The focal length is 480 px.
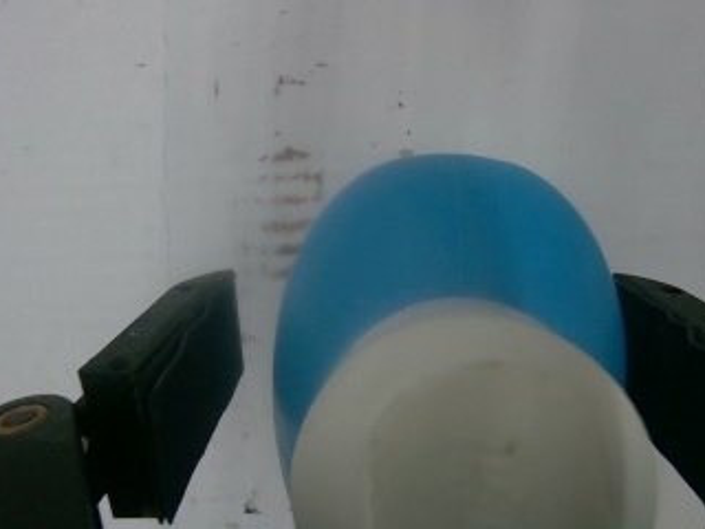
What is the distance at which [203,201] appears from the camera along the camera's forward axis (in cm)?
23.7

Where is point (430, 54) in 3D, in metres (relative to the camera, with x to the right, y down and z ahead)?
(0.036, -0.097, 0.219)

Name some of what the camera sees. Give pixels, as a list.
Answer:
- bottle (446, 236)

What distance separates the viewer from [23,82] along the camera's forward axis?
0.242 m

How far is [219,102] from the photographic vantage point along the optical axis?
0.232 meters

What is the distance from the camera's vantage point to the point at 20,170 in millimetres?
246

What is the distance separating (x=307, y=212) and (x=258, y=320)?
0.058m

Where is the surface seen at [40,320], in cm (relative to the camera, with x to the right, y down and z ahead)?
(-16.1, 2.9, 25.3)

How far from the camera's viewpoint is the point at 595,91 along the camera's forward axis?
0.212m

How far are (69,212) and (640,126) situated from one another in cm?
27.8

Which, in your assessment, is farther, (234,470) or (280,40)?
(234,470)

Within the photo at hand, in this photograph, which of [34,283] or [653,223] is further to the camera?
[34,283]

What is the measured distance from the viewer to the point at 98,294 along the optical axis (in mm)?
248

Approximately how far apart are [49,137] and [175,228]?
78 mm

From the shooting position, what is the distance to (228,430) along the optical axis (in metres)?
0.246

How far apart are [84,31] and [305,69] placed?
110mm

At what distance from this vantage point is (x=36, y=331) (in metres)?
0.254
